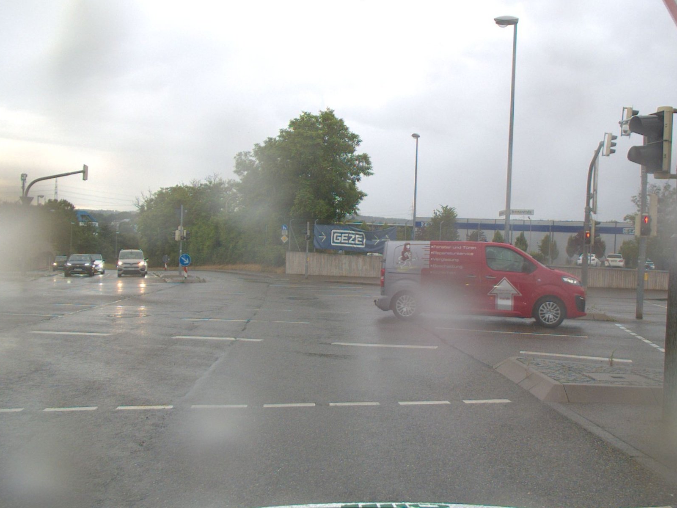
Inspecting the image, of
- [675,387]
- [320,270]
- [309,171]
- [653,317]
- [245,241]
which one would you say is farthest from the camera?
[245,241]

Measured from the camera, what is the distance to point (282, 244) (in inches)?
2090

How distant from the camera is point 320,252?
44.9 metres

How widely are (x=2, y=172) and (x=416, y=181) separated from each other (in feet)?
75.7

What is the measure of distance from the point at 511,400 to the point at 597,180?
86.0 ft

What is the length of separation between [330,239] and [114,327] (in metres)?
30.6

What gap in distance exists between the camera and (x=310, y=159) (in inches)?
1852

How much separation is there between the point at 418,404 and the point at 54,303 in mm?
16952

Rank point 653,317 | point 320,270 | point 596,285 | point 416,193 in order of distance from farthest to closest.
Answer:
point 320,270 > point 416,193 > point 596,285 > point 653,317

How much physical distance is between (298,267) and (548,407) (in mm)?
39838

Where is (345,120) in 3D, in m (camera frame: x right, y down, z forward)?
(0.49, -9.38, 50.33)

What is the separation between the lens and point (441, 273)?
626 inches

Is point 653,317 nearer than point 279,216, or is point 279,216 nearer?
point 653,317

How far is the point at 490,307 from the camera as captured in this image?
1565 centimetres

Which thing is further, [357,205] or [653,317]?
[357,205]

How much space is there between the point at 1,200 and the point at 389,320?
30.5 meters

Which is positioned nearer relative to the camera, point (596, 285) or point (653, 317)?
point (653, 317)

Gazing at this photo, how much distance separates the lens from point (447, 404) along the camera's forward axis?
22.9 ft

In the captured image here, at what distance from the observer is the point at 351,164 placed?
50072 mm

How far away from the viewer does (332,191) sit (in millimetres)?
49707

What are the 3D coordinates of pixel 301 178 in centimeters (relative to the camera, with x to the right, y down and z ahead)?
(-265, -524, 4960)

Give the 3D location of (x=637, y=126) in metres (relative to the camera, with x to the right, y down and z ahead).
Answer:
(2.84, -1.16, 6.40)

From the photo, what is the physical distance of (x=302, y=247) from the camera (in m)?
49.0
